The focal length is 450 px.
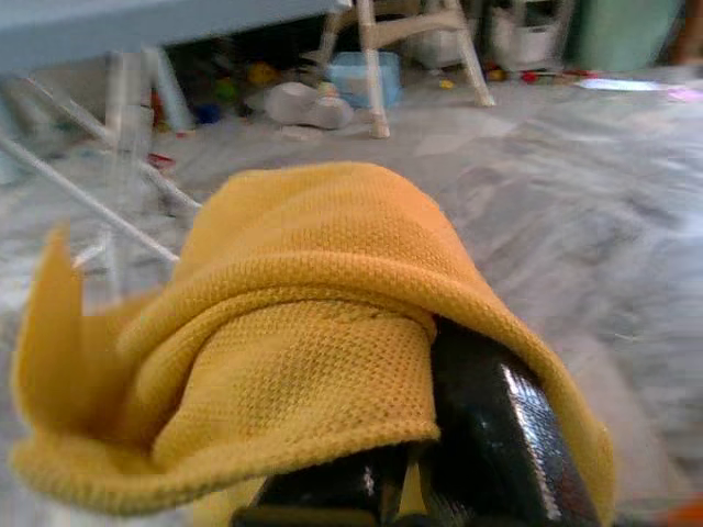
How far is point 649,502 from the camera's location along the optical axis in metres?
0.804

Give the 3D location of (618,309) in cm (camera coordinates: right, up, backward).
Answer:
(66.4, -12.6, -108.8)

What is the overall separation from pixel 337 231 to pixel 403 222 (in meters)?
0.013

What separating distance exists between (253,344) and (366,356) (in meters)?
0.016

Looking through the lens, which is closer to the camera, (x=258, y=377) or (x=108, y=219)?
(x=258, y=377)

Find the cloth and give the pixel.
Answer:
(297, 352)

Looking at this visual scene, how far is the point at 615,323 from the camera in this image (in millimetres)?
1055

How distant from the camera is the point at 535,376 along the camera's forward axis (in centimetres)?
6.4

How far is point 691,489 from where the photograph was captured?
32.08 inches

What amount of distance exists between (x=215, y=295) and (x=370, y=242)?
2.5 centimetres

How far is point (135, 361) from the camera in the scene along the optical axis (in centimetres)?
7.8

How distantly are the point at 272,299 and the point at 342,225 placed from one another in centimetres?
1.7

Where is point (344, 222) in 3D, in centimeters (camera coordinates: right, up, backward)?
(-0.1, 0.6, -7.3)

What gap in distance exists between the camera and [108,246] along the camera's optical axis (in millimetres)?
1154

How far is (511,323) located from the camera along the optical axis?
2.51 inches

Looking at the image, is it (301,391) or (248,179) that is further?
(248,179)

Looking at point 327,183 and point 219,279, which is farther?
point 327,183

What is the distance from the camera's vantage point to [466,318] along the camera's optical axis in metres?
0.062
